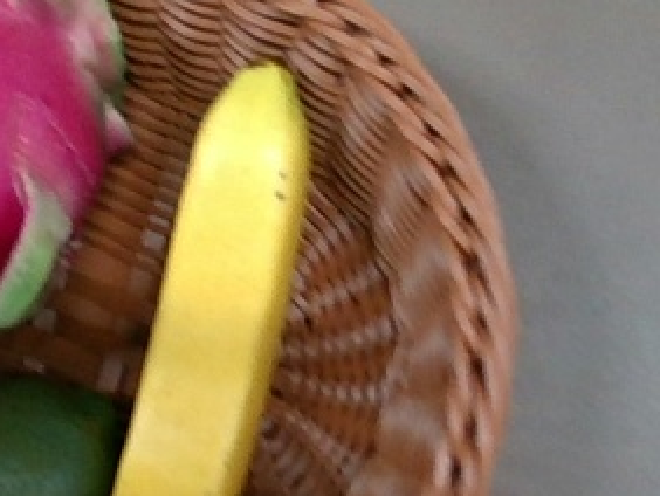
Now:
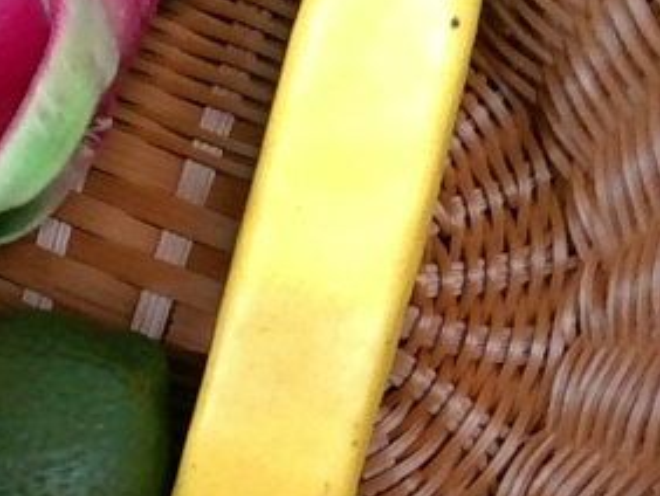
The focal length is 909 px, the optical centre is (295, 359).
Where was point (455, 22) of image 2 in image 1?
[281, 195]
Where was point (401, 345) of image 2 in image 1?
[276, 396]
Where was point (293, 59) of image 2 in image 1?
[181, 217]
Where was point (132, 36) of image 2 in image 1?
[80, 207]
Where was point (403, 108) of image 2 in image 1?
[250, 252]
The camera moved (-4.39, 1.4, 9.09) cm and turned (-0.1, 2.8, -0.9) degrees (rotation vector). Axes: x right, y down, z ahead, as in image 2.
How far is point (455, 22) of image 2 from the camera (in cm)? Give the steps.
Same point in image 1: (281, 195)
Lens distortion: small
Corrected for the turn = (281, 195) rotated by (0.1, -2.8, 0.9) degrees = (239, 193)
Disparity in x = 239 - 455 = -216 px
Pixels from centre = 239 - 295 = -56 px
Depth = (focal length * move right - pixels from centre * move ahead) / disparity = (909 * (-4.39) - (-56) * 9.09) / (-216) = (-3990.51 - (-509.04)) / (-216) = -3481.47 / (-216) = 16.1 cm
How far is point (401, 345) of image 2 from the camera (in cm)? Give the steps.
Same point in image 1: (276, 396)
Lens distortion: small
Corrected for the turn = (276, 396) rotated by (0.1, -2.8, 0.9) degrees = (231, 394)
Disparity in x = 231 - 401 = -170 px
Pixels from centre = 231 - 295 = -64 px
Depth = (focal length * move right - pixels from centre * move ahead) / disparity = (909 * (-4.39) - (-64) * 9.09) / (-170) = (-3990.51 - (-581.76)) / (-170) = -3408.75 / (-170) = 20.1 cm
